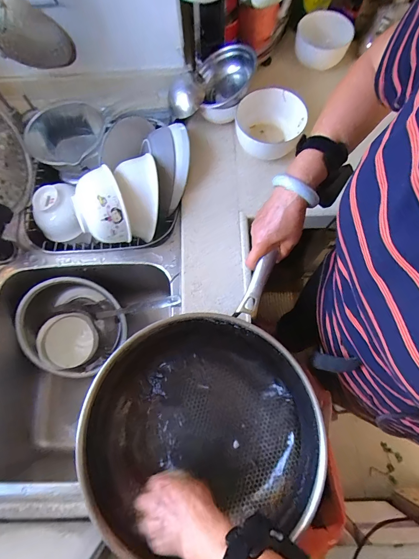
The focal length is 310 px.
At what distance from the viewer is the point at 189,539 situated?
1.071 ft

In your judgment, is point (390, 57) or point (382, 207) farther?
point (390, 57)

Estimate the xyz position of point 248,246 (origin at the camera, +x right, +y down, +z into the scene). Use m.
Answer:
(0.073, -0.063, 0.593)

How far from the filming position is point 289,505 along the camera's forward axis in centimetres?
42.6

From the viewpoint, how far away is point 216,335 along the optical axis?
51.6cm

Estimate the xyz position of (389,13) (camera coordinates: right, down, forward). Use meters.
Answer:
(0.376, -0.556, 0.652)

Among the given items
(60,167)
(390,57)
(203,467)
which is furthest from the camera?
(60,167)

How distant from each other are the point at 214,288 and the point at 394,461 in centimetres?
113.5

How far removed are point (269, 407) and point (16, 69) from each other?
0.804 m

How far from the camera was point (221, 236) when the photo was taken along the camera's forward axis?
605mm

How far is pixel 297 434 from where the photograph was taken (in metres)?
0.456

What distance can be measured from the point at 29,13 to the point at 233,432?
733 mm

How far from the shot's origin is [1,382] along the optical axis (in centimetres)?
72.5

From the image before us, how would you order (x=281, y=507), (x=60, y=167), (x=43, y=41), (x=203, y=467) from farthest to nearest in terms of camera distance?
(x=60, y=167) > (x=43, y=41) > (x=203, y=467) > (x=281, y=507)

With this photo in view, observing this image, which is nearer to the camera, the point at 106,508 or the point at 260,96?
the point at 106,508

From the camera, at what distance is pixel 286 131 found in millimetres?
635

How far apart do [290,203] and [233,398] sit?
0.319 metres

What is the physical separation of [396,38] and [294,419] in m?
0.491

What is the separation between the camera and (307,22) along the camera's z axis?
0.682 metres

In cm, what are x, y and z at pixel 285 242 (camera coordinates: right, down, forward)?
(11.0, -5.4, 45.0)

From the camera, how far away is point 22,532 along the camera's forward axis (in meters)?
0.438

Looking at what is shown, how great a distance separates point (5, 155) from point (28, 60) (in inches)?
7.20
